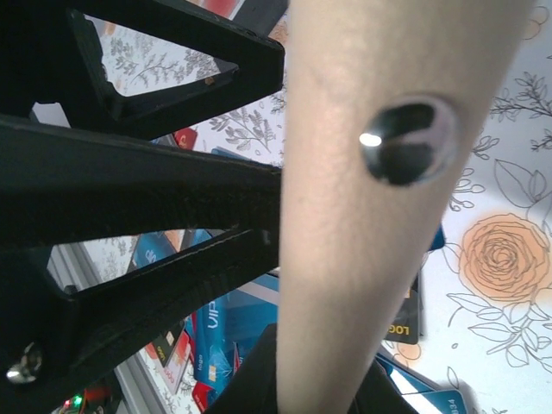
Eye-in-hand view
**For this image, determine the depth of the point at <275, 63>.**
about 0.119 m

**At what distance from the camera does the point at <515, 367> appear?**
about 0.149 m

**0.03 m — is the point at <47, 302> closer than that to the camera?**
no

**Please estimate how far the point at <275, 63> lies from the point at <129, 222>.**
about 0.081 m

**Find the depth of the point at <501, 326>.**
about 0.154 m

